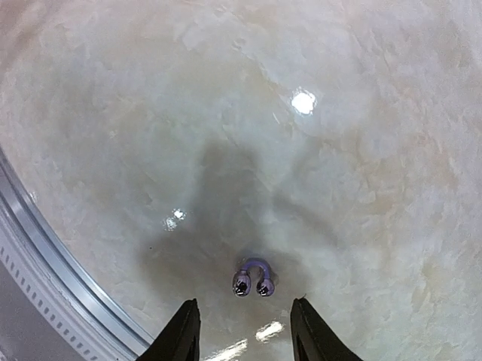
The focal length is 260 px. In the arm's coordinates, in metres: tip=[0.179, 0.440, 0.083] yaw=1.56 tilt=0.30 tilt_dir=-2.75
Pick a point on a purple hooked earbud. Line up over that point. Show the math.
Purple hooked earbud: pixel (242, 281)
Where the gripper would land: (257, 241)
Gap right in the picture ≈ -0.010 m
Gap up in the picture ≈ -0.024 m
Picture right, in the arm's axes = (cos(yaw), sin(yaw)) = (cos(1.56), sin(1.56)) = (0.011, 1.000)
Picture up, in the arm's axes = (-sin(yaw), cos(yaw)) = (-1.000, 0.011)
Move = gap right · picture right + gap up · picture up = -0.010 · (0.011, 1.000) + (-0.024) · (-1.000, 0.011) = (0.024, -0.010) m
Target = tip + move = (0.179, 0.440) + (0.024, -0.010) = (0.203, 0.430) m
Distance to move = √(0.024² + (-0.010)²) = 0.026 m
Lined up before moving (within 0.02 m)? 0.026 ≥ 0.02, so no
